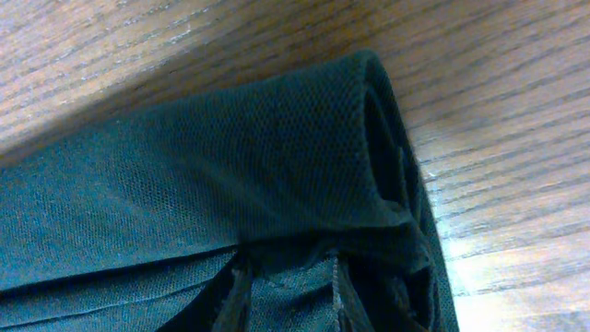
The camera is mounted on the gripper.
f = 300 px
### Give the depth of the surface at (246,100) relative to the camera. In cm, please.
Roughly 7.4 centimetres.

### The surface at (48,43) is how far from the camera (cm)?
Roughly 8.3 centimetres.

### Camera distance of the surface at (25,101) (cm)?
Roughly 9.2 centimetres.

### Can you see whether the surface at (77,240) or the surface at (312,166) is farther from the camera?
The surface at (77,240).

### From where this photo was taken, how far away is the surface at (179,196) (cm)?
Roughly 8.7 centimetres.

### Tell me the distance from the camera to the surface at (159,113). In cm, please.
Roughly 8.2 centimetres.

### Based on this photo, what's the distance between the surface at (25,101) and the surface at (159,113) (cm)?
Roughly 4.8 centimetres.

